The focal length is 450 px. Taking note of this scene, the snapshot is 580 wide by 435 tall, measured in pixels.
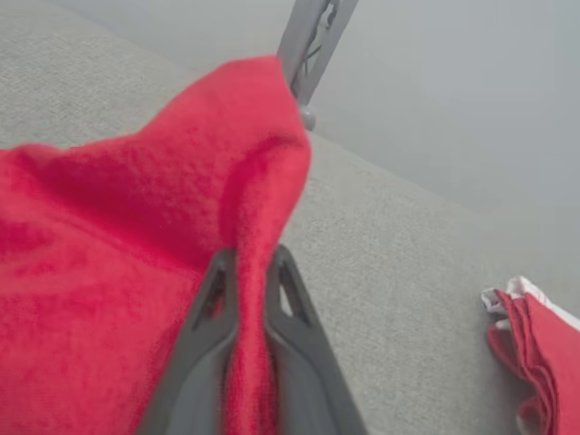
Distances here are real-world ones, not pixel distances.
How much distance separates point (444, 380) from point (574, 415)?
57mm

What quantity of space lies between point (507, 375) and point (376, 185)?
15.4 centimetres

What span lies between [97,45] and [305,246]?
0.239 meters

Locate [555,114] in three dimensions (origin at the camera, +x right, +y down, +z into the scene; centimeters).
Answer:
(31.8, -12.4, 56.4)

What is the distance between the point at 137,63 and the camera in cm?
34.9

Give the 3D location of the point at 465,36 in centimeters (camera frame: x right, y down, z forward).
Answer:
(20.3, -21.0, 52.9)

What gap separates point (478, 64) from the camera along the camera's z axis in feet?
1.799

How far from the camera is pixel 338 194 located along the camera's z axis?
329 millimetres

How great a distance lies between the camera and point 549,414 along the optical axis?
0.705ft

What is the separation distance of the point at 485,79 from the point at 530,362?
41.4 centimetres

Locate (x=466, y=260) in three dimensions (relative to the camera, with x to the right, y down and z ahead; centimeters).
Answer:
(12.4, 3.0, 33.8)

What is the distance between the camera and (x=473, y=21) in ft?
1.695

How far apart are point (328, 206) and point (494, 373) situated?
0.441 ft

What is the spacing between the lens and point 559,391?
0.709ft

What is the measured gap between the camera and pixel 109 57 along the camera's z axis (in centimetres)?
34.0

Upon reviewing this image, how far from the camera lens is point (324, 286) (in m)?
0.256

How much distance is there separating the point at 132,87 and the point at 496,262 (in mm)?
299

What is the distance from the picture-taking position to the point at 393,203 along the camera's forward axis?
0.354 metres
